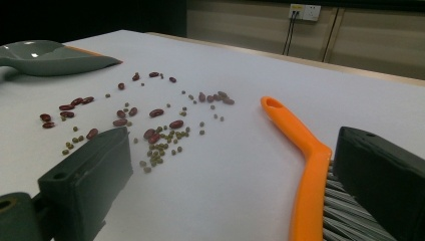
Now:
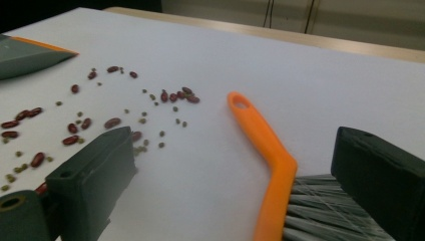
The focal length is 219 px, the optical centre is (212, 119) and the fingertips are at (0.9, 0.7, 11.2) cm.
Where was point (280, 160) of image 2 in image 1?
[315, 149]
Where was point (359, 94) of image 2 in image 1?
[380, 107]
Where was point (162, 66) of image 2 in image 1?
[198, 75]
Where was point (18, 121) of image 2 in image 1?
[73, 105]
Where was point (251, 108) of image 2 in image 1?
[283, 108]
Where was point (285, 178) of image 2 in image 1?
[320, 165]
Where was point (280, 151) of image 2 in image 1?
[314, 142]
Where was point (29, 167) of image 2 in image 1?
[85, 139]
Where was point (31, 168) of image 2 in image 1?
[86, 139]
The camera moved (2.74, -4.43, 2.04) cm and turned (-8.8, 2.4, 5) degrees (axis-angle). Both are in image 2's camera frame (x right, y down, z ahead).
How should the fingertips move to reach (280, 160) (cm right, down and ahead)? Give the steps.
In image 1: (315, 149)
Lens distortion: small
Corrected for the turn = (315, 149) rotated by (8.8, -2.4, -5) degrees = (304, 107)
Disparity in y = 107 - 160 = -53 px
Pixels from centre = 107 - 119 = -12 px
Depth = (focal length * move down - pixels from centre * move ahead) / disparity = (219 * (-4.43) - (-12) * 2.04) / (-53) = (-970.17 - (-24.48)) / (-53) = -945.69 / (-53) = 17.8 cm
Right of the camera = (x - centre x) * depth / focal length = (280 - 212) * 17.8 / 219 = 5.5 cm
Down from the camera = (y - centre y) * depth / focal length = (160 - 119) * 17.8 / 219 = 3.3 cm
Offset = (right, down, depth) - fingertips = (5.5, 3.3, 17.8) - (0.9, 0.7, 11.2) = (4.6, 2.6, 6.6) cm
Would closing now pinch that exact spot? no
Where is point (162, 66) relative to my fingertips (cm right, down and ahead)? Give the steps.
In image 1: (198, 75)
Lens distortion: small
Corrected for the turn = (198, 75) rotated by (8.8, -2.4, -5) degrees = (182, 40)
Disparity in y = 40 - 66 = -26 px
Pixels from centre = 40 - 119 = -79 px
Depth = (focal length * move down - pixels from centre * move ahead) / disparity = (219 * (-4.43) - (-79) * 2.04) / (-26) = (-970.17 - (-161.16)) / (-26) = -809.01 / (-26) = 31.1 cm
Right of the camera = (x - centre x) * depth / focal length = (162 - 212) * 31.1 / 219 = -7.1 cm
Down from the camera = (y - centre y) * depth / focal length = (66 - 119) * 31.1 / 219 = -7.5 cm
Offset = (right, down, depth) - fingertips = (-7.1, -7.5, 31.1) - (0.9, 0.7, 11.2) = (-8.0, -8.2, 19.9) cm
Would closing now pinch that exact spot? no
